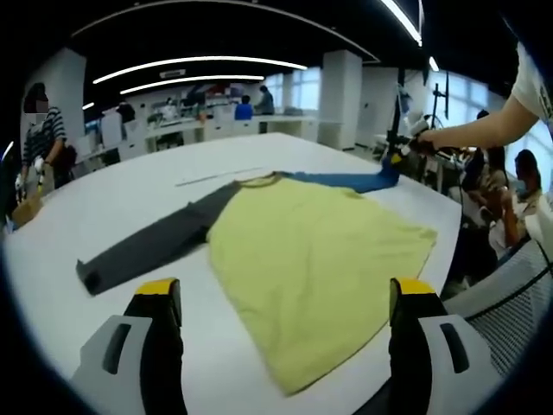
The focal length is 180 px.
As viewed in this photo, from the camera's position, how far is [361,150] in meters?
4.057

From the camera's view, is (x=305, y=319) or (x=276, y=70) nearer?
(x=305, y=319)

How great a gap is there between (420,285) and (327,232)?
0.232 m

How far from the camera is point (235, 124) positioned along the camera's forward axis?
2.266 m

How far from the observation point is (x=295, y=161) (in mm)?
646

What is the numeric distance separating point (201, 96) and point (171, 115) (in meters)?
1.111

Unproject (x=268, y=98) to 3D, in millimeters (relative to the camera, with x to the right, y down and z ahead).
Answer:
(-384, -2512, 3870)

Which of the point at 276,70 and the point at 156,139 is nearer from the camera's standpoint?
the point at 156,139

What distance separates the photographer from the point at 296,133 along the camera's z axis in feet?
9.833

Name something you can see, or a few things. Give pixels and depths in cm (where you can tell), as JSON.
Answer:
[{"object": "collar", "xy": [260, 181], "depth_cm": 46.7}, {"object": "big white table", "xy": [95, 199]}]

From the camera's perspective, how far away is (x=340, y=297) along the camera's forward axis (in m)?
0.194

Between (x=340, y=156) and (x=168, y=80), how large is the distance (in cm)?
582.1

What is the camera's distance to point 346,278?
8.63 inches

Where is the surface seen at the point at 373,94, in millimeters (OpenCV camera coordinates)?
(2223, -2719, 3574)

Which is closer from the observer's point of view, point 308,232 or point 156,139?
point 308,232

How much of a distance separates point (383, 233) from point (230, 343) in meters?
0.304

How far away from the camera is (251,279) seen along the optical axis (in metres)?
0.218

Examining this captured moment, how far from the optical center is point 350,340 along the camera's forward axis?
5.62 inches
